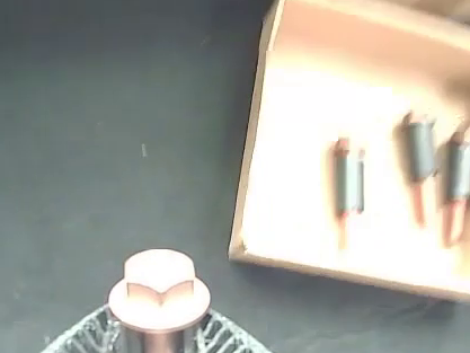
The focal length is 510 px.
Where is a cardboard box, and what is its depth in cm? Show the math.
Pixel: (291, 204)
Opposite edges: (369, 283), (411, 8)
Apparent size = √((411 - 369)² + (283 - 8)²) = 278 px
True size ≈ 14.9 cm
Depth = focal length · true size / apparent size = 510 · 14.9 / 278 = 27.3 cm
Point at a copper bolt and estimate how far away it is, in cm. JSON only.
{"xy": [158, 300], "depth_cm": 11.4}
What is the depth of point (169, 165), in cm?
28.2
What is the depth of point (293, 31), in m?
0.281
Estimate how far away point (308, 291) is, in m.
0.291
